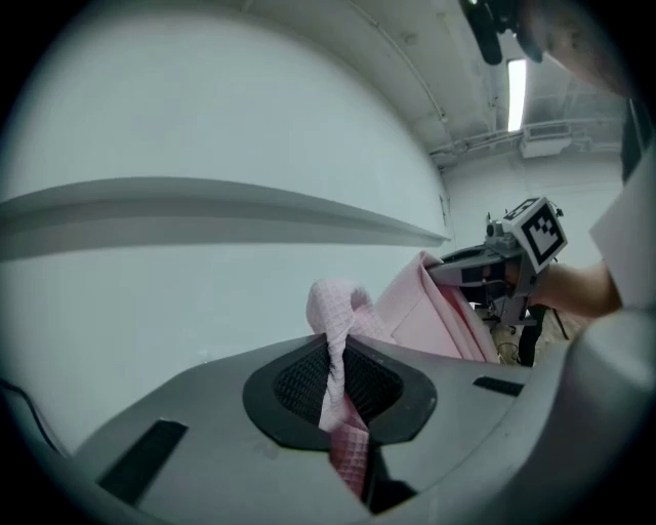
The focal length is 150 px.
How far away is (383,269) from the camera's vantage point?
1.11 m

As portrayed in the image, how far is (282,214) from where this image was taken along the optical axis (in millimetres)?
617

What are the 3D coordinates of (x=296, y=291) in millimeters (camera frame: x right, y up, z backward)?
(-148, -132, -646)

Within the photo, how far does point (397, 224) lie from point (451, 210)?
9.294 feet

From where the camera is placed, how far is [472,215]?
2.48m

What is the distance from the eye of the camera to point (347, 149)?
0.69 m

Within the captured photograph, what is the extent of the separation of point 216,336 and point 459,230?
12.866 feet

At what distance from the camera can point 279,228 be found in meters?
0.61

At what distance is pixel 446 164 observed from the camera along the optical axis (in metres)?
2.62

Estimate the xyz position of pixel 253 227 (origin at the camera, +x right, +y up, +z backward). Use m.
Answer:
(-0.291, 0.127, -0.538)

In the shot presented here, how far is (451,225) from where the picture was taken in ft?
8.97

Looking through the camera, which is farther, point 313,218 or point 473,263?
point 313,218

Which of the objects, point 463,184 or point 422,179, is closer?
point 422,179

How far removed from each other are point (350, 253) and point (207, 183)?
0.72 m

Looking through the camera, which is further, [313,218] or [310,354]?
[313,218]

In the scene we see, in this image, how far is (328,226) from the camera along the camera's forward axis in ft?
2.55

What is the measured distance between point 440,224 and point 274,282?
237.6cm

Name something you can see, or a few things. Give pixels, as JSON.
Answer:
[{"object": "stretched garment", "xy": [429, 313]}, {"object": "pinched pink cloth", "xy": [337, 354]}]
